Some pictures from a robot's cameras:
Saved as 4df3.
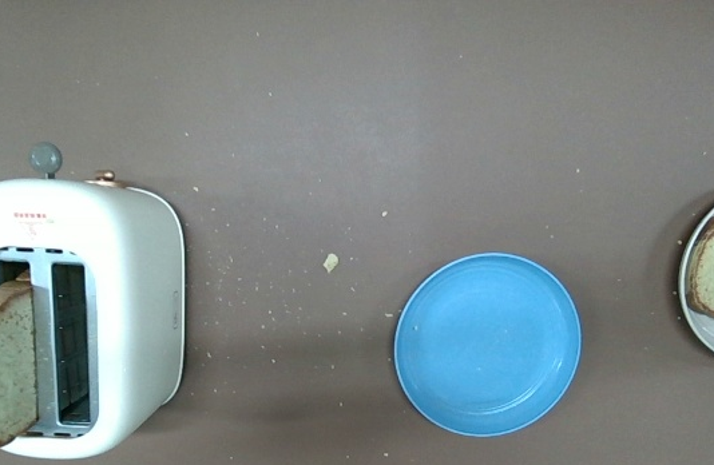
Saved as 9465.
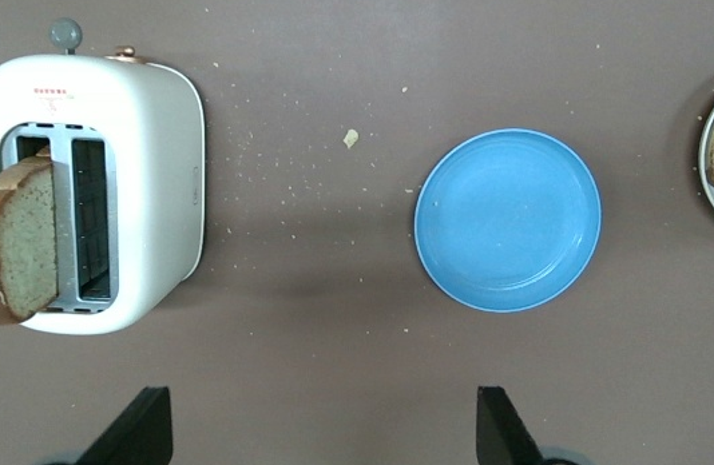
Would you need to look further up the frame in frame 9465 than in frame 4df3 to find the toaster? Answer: Yes.
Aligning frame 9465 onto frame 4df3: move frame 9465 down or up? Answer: Down.
